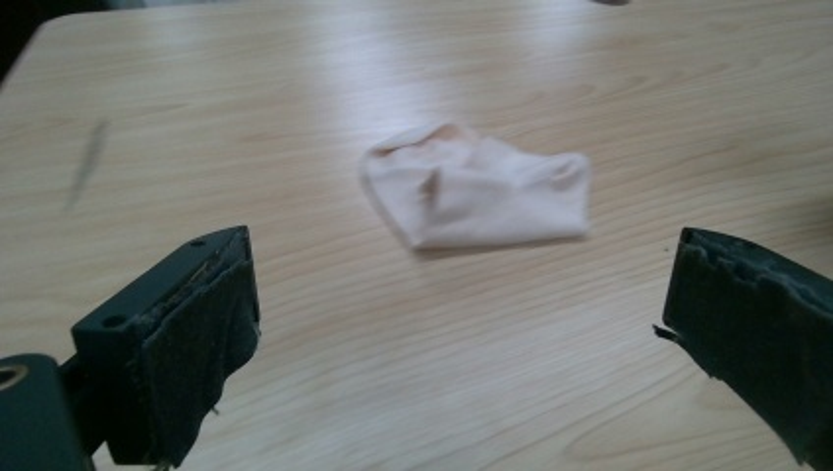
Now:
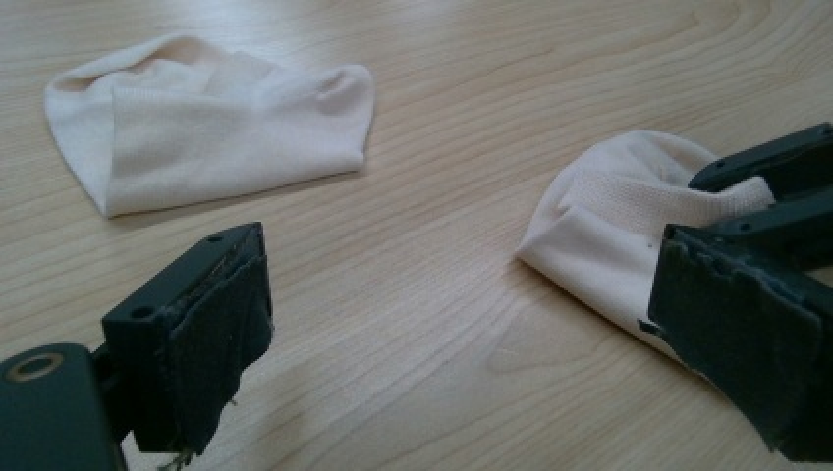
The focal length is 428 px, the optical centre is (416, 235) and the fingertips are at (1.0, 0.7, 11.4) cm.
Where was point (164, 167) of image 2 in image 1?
[459, 220]
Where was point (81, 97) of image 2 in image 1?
[386, 162]
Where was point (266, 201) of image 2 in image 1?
[517, 251]
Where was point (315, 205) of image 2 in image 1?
[550, 259]
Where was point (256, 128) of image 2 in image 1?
[514, 199]
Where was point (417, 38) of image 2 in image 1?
[614, 130]
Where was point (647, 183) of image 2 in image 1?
out of view
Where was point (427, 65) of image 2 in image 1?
[625, 154]
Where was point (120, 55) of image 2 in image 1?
[409, 135]
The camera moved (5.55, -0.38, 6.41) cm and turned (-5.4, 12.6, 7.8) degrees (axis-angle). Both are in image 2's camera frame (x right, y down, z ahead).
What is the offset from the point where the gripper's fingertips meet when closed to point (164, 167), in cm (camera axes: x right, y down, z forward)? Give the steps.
Match in image 1: (459, 220)
Lens distortion: small
With the camera's turn undone = (459, 220) rotated by (5.4, -12.6, -7.8) degrees = (359, 180)
Shift in x = 359 - 164 = 195 px
Pixels from centre = 359 - 416 = -57 px
Depth = (focal length * move right - pixels from centre * move ahead) / shift = (428 * 5.55 - (-57) * 6.41) / 195 = (2375.4 - (-365.37)) / 195 = 2740.77 / 195 = 14.1 cm
Right of the camera = (x - centre x) * depth / focal length = (164 - 416) * 14.1 / 428 = -8.3 cm
Down from the camera = (y - centre y) * depth / focal length = (167 - 235) * 14.1 / 428 = -2.2 cm
Offset = (right, down, depth) - fingertips = (-8.3, -2.2, 14.1) - (1.0, 0.7, 11.4) = (-9.3, -2.9, 2.7) cm
Would the fingertips close on that exact spot? no
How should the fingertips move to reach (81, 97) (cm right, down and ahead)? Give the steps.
Match in image 1: (386, 162)
Lens distortion: small
With the camera's turn undone = (386, 162) rotated by (5.4, -12.6, -7.8) degrees = (273, 127)
Shift in x = 273 - 81 = 192 px
Pixels from centre = 273 - 416 = -143 px
Depth = (focal length * move right - pixels from centre * move ahead) / shift = (428 * 5.55 - (-143) * 6.41) / 192 = (2375.4 - (-916.63)) / 192 = 3292.03 / 192 = 17.1 cm
Right of the camera ≈ -13.5 cm
Down from the camera ≈ -5.7 cm
Offset = (right, down, depth) - fingertips = (-13.5, -5.7, 17.1) - (1.0, 0.7, 11.4) = (-14.5, -6.4, 5.7) cm
Would the fingertips close on that exact spot? no
